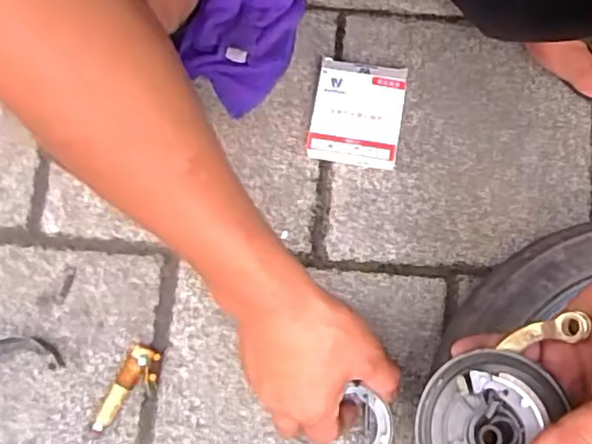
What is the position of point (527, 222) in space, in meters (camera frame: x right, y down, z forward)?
(0.210, -0.001, 0.520)

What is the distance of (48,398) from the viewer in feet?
1.796

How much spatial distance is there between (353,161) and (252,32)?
155 millimetres

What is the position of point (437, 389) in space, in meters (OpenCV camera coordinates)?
(0.088, 0.104, 0.355)

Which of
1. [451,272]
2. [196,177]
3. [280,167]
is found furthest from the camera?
[280,167]

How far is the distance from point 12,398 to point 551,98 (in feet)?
1.793

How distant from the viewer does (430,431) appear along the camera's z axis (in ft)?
1.155

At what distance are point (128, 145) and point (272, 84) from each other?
0.285 meters

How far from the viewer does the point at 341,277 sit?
21.19 inches

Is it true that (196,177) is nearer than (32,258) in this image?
Yes

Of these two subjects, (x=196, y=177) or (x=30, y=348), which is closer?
(x=196, y=177)

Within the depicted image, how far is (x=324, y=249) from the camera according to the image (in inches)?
21.58

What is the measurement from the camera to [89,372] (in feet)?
1.804

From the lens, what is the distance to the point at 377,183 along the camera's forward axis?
1.826 feet

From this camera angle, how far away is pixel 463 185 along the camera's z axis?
54.0 centimetres

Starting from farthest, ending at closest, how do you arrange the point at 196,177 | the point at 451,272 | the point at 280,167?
the point at 280,167
the point at 451,272
the point at 196,177

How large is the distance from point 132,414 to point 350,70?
357 millimetres

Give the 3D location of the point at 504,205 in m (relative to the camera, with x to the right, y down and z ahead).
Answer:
(0.191, -0.016, 0.529)

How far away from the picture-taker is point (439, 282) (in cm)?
51.9

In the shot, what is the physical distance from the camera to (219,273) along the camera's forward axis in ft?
1.261

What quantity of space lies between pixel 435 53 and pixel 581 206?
204mm

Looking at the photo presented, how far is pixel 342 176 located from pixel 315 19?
0.529 ft

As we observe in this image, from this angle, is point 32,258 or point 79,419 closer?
point 79,419
